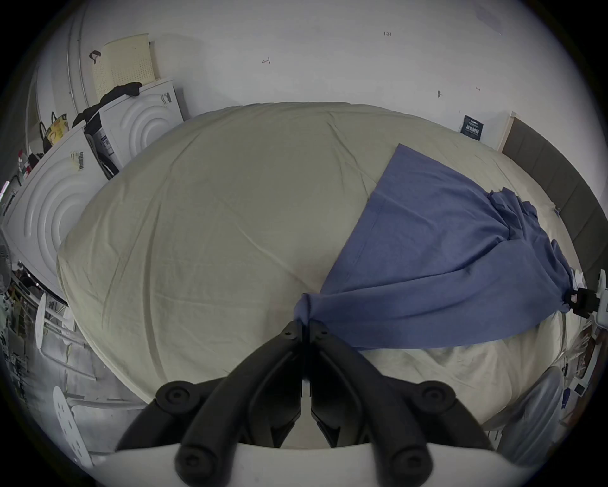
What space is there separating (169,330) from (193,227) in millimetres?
145

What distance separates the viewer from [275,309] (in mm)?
160

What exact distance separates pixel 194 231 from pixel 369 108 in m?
0.879

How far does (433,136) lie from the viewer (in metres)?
0.460

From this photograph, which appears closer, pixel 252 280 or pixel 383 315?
pixel 383 315

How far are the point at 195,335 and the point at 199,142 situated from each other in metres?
0.558

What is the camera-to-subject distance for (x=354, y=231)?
0.687 ft

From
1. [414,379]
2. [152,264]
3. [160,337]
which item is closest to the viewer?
[414,379]

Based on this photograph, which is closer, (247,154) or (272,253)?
(272,253)

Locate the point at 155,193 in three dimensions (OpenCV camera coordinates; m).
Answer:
(-0.322, -0.110, 0.295)

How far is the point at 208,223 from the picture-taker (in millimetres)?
230

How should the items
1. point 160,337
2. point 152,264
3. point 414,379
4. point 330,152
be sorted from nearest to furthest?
1. point 414,379
2. point 160,337
3. point 152,264
4. point 330,152

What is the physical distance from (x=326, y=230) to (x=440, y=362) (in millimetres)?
192

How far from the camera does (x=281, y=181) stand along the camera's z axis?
0.276 meters

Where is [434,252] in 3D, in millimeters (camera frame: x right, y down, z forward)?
(161, 10, 185)

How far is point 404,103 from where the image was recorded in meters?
0.709

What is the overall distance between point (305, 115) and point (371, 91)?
0.568 m

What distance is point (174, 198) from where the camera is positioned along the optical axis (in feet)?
0.906

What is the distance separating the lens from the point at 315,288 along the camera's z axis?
0.561 feet

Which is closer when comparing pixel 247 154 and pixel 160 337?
pixel 160 337

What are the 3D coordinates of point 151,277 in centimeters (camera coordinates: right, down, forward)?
(-20.2, 4.4, 17.9)

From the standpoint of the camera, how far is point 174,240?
0.215 metres

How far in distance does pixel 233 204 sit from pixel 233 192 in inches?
1.24
